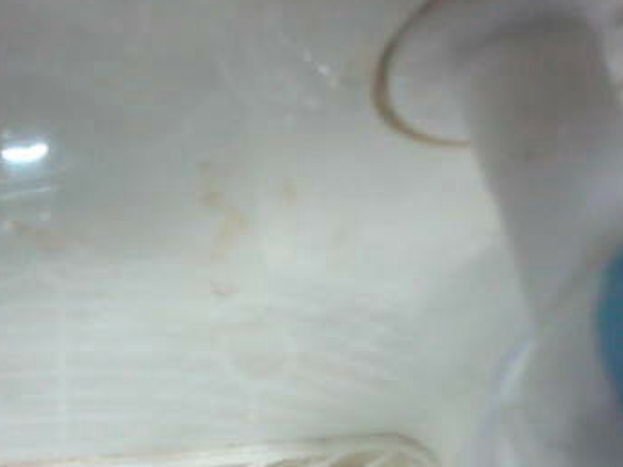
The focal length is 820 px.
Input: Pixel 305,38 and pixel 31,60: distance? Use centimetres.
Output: ~2.9cm
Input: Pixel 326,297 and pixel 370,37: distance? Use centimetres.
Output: ~7.0cm
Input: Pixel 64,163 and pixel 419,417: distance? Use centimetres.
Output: ~15.9cm
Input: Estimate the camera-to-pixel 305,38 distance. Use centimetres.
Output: ~8.9cm
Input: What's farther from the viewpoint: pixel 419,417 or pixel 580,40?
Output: pixel 419,417
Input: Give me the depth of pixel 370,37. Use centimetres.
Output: ~9.1cm
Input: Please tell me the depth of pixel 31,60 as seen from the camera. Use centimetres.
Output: ~8.4cm
